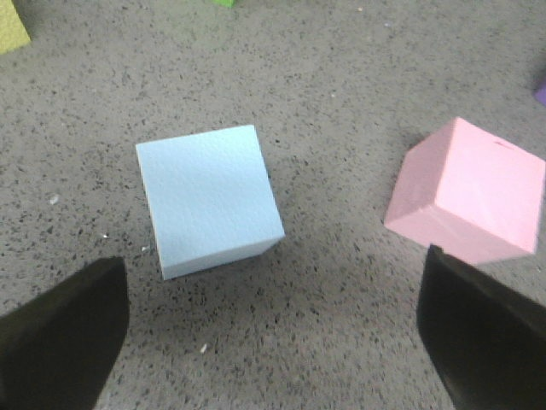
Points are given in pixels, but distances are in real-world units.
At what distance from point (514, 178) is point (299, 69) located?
158mm

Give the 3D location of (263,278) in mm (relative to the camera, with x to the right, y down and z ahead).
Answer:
(-6, 56, 255)

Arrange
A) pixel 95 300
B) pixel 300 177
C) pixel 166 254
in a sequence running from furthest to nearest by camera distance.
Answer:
pixel 300 177 → pixel 166 254 → pixel 95 300

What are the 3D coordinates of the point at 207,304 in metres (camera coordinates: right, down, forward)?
(-0.038, 0.069, 0.243)

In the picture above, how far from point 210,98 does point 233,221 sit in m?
0.12

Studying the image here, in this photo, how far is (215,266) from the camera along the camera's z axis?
9.86 inches

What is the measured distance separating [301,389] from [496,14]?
0.34 m

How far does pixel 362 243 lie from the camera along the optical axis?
0.905 ft

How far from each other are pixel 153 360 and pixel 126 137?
131mm

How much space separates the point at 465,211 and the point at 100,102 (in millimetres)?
227

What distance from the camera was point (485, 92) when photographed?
0.34 meters

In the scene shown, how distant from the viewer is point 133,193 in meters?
0.25

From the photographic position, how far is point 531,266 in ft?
0.98

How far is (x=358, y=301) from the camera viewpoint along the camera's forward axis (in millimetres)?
263

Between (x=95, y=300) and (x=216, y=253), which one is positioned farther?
(x=216, y=253)

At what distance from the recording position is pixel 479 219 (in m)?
0.23

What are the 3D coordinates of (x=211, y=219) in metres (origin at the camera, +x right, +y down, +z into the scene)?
(-0.029, 0.016, 0.196)

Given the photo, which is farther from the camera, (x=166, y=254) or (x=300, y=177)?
(x=300, y=177)

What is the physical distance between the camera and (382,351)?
257mm

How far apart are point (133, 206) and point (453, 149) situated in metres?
0.19

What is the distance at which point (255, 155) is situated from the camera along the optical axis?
21.2 centimetres

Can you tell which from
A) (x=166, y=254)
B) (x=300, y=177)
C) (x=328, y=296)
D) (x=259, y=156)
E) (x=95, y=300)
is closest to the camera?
(x=95, y=300)
